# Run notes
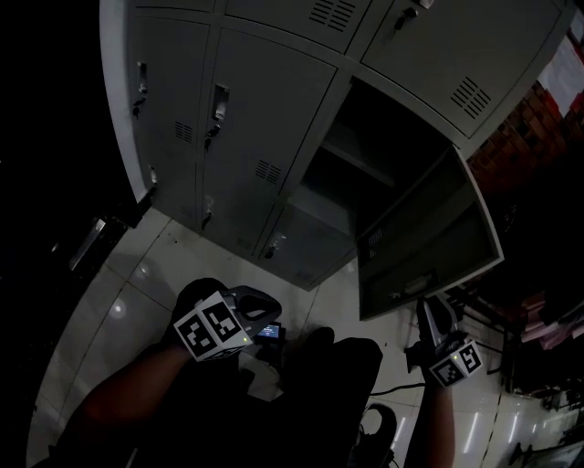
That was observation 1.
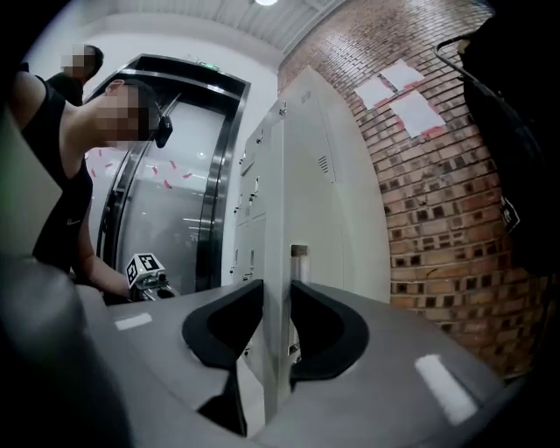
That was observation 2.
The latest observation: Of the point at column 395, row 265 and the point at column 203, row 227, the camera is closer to the point at column 395, row 265.
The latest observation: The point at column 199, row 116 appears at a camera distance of one hundred sixteen centimetres.
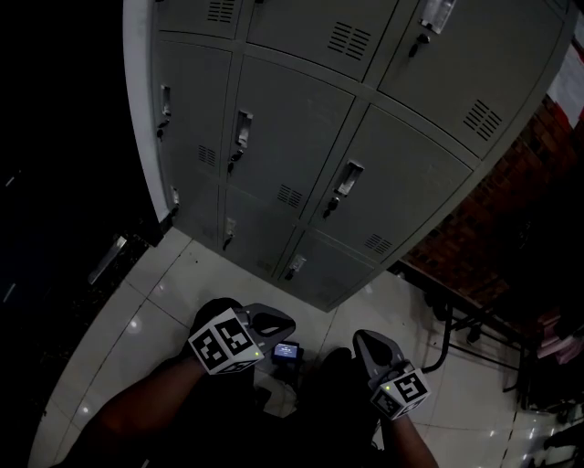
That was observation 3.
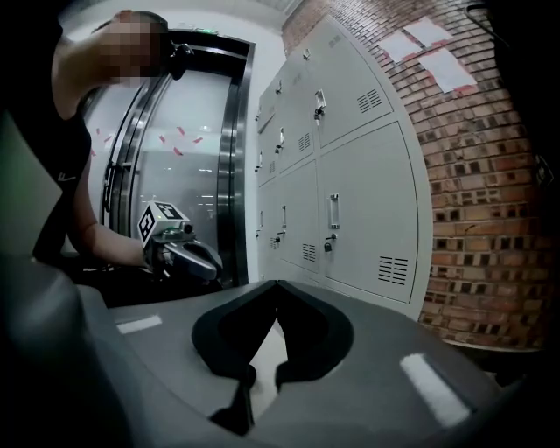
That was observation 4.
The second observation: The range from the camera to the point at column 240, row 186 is one hundred five centimetres.
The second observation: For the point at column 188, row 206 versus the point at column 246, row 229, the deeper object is the point at column 188, row 206.
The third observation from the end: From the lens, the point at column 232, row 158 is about one hundred seven centimetres away.
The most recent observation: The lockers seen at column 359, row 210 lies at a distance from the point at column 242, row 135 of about ninety-six centimetres.
